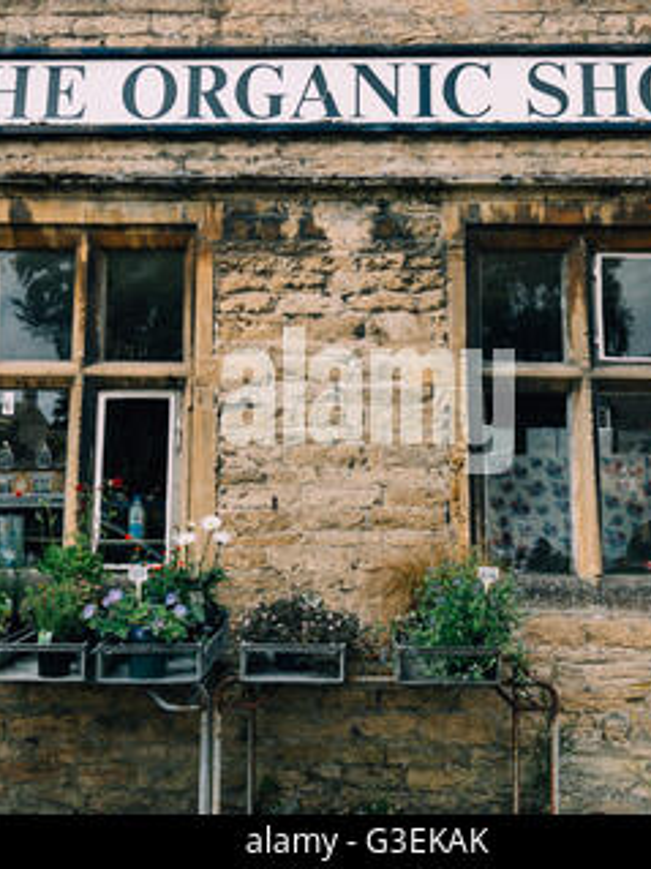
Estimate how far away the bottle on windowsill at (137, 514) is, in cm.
419.1
